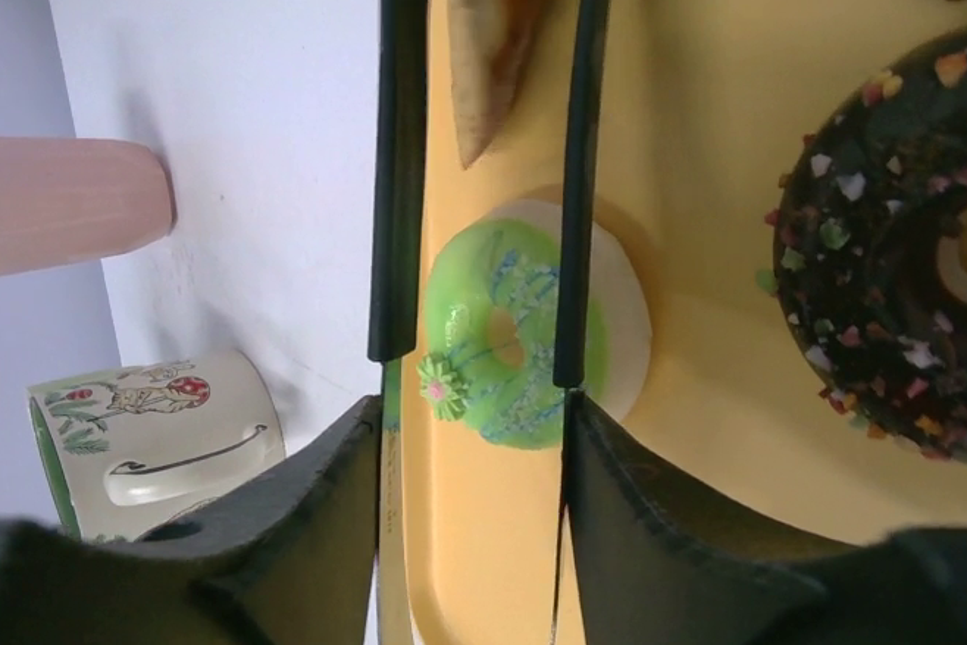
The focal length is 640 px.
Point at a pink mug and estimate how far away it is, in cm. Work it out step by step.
Pixel: (56, 203)
Endpoints: (52, 139), (73, 263)
Size in the image = sqrt((73 - 52)^2 + (263 - 139)^2) = 126 px
Actual size: about 7.5 cm
Depth = focal length * actual size / size in the image = 640 * 7.5 / 126 = 38.1 cm
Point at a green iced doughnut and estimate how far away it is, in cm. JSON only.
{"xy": [504, 332], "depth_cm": 14.7}
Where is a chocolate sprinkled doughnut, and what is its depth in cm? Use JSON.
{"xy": [953, 251], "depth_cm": 10.1}
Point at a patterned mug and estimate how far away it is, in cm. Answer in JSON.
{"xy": [152, 435], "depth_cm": 32.9}
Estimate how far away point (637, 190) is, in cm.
15.7
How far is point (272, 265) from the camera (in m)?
0.333
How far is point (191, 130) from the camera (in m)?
0.374
